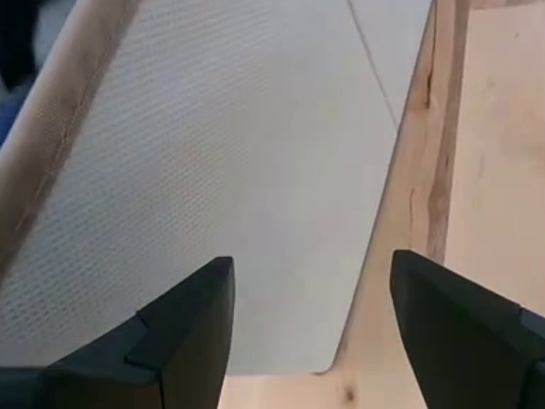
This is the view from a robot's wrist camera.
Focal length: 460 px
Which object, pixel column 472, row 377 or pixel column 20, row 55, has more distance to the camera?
pixel column 20, row 55
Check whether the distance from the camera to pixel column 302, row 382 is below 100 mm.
no
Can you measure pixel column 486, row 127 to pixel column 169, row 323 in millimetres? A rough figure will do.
~226 mm
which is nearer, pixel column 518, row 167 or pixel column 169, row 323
pixel column 169, row 323
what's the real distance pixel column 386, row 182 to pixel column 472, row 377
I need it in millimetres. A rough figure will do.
~195 mm
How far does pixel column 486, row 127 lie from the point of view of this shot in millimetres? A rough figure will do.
~244 mm
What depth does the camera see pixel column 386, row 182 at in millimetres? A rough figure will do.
~260 mm
